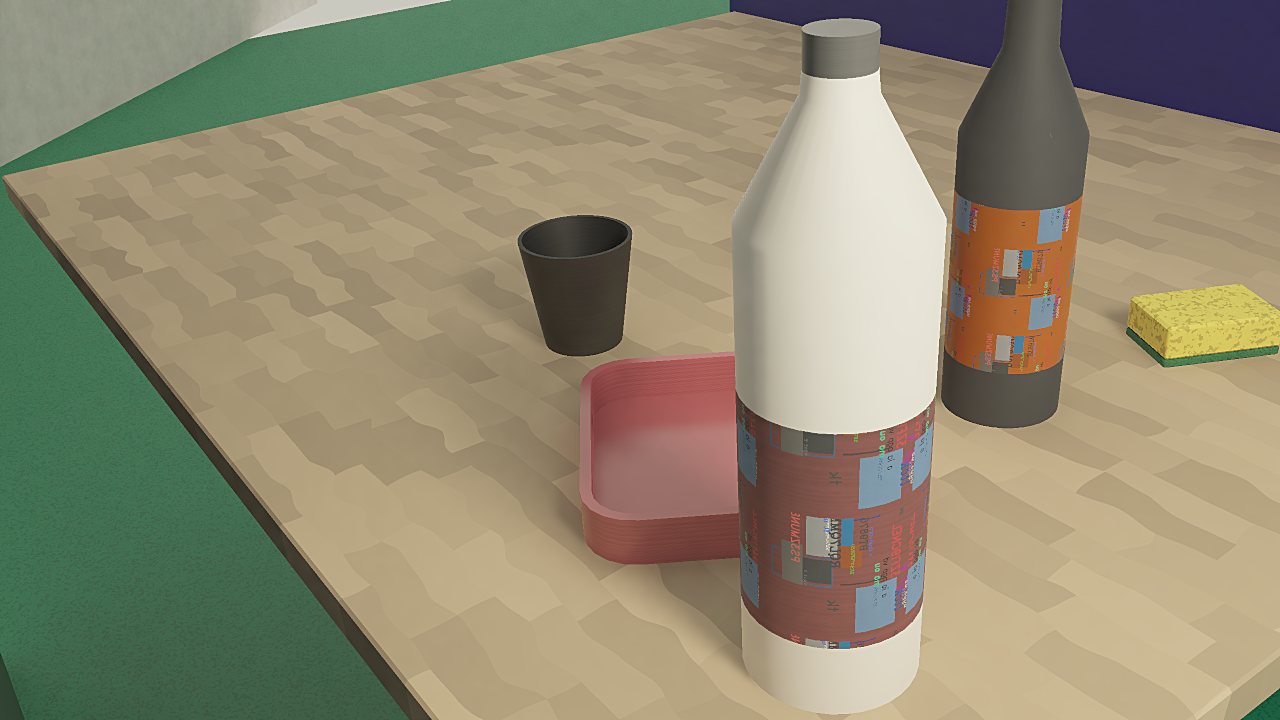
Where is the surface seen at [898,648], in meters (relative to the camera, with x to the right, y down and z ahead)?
(0.120, 0.134, 0.567)

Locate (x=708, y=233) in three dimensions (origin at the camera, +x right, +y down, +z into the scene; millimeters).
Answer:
(62, -115, 1110)

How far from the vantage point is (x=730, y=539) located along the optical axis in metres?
0.679

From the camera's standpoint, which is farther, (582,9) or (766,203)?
(582,9)

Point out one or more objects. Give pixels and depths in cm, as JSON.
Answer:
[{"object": "sponge", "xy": [1204, 325], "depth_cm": 83.3}, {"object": "bottle", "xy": [835, 387], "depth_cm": 49.2}]

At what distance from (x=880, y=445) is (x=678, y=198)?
0.718 meters

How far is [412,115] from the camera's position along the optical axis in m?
1.506

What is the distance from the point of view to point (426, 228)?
1164 millimetres

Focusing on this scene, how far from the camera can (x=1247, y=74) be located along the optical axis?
1.268 metres

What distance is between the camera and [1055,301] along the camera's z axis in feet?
2.463

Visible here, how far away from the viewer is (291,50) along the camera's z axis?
15.327ft

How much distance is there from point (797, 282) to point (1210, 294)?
527mm

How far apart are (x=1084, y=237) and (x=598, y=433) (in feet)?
1.651

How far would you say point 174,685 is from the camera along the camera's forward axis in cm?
155.8

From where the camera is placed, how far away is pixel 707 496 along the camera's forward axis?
734 mm

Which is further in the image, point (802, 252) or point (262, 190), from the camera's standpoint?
point (262, 190)

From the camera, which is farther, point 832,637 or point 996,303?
point 996,303

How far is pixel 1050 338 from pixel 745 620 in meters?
0.302
